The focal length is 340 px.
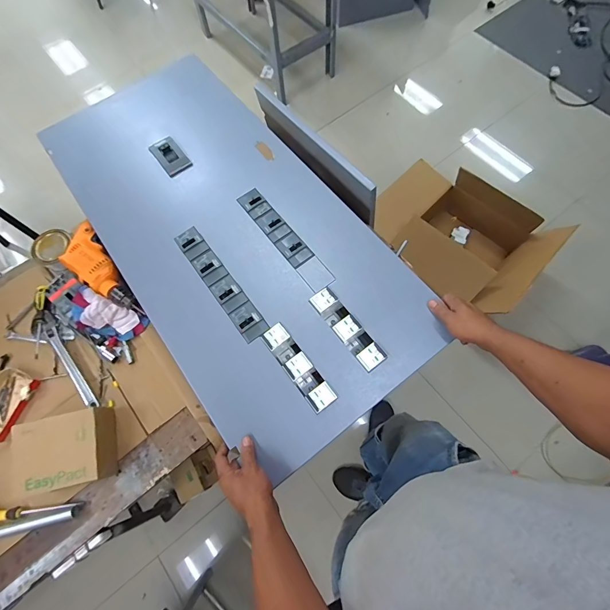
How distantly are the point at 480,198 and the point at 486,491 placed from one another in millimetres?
1390

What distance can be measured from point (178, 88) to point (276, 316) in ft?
2.434

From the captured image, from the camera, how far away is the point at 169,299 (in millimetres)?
704

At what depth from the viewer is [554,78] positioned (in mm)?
1950

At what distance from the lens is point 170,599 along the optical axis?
117.6 cm

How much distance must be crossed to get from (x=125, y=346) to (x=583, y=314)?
1888mm

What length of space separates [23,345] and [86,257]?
26.6 cm

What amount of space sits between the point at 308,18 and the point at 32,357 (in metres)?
2.413

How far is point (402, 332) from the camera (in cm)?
65.6

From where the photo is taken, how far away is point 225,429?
0.610 m

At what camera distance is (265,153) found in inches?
32.43

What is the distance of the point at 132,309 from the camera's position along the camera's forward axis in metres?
0.836

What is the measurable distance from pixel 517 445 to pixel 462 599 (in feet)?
4.214

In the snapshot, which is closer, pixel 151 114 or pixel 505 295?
pixel 151 114

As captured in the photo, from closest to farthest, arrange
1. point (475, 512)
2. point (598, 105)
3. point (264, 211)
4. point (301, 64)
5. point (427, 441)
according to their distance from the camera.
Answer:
1. point (475, 512)
2. point (427, 441)
3. point (264, 211)
4. point (598, 105)
5. point (301, 64)

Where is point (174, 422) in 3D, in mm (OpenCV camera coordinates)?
(-295, 267, 768)

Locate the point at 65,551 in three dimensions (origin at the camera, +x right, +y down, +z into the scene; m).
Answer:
(-0.494, 0.508, 0.699)

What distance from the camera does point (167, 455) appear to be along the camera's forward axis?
0.751m

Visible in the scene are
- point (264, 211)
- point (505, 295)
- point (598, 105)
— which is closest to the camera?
point (264, 211)

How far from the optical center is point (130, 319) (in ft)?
2.733

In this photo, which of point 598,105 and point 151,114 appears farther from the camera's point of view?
point 598,105

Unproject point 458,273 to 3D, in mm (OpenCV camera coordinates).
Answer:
(599, -122, 1321)

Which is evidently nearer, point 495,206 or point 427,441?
point 427,441
